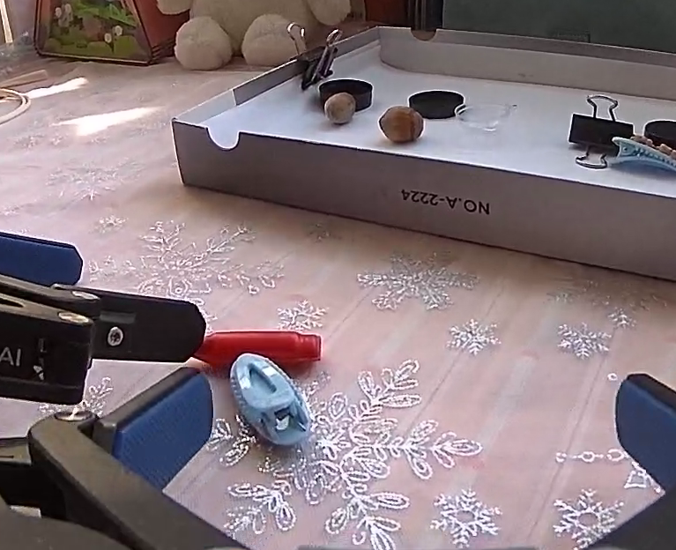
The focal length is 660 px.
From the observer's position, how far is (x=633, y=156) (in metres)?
0.294

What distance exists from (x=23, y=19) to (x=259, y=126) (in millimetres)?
465

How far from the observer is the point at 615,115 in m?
0.365

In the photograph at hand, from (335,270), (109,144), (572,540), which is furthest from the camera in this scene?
(109,144)

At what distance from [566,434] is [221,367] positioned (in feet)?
0.357

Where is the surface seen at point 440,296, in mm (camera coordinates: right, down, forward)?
(36, 8, 234)

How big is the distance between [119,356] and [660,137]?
0.278m

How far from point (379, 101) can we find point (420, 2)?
0.223 metres

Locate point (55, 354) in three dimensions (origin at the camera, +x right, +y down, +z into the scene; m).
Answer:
(-0.066, 0.019, 0.142)

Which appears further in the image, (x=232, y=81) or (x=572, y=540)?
(x=232, y=81)

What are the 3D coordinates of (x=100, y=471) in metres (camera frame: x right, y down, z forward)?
(-0.031, 0.025, 0.078)

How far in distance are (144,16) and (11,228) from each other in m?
0.331

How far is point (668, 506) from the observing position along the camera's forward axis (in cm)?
6.5

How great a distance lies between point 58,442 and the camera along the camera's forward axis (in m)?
0.084

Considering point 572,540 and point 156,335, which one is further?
point 156,335

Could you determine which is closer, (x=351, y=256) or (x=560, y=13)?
(x=351, y=256)

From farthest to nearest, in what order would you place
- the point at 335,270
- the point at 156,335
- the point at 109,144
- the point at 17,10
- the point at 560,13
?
1. the point at 17,10
2. the point at 560,13
3. the point at 109,144
4. the point at 335,270
5. the point at 156,335

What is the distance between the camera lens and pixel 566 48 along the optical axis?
406 mm

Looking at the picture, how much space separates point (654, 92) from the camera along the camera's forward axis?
0.385 m

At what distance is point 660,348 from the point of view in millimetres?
195

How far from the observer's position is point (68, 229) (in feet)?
0.992

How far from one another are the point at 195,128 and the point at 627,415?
0.246 m

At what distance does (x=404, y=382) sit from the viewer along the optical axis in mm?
200
